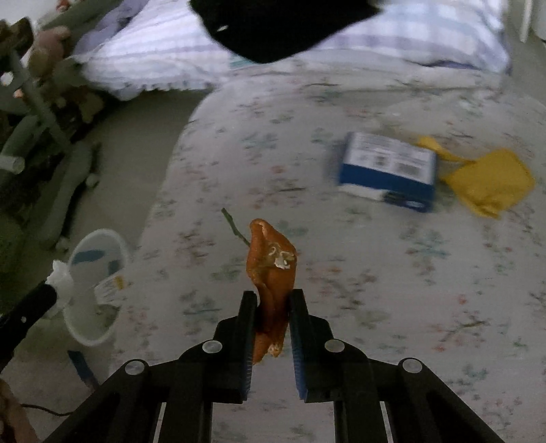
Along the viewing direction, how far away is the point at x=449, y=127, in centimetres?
About 16.8 centimetres from the camera.

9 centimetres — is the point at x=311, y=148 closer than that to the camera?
No

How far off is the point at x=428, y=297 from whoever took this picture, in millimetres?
Estimated at 136 millimetres.

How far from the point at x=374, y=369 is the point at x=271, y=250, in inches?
Around 3.0 inches.

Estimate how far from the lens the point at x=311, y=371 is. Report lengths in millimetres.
It's roughly 63 millimetres from the lens.

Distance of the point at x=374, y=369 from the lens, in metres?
Roughly 0.060 metres from the viewpoint.

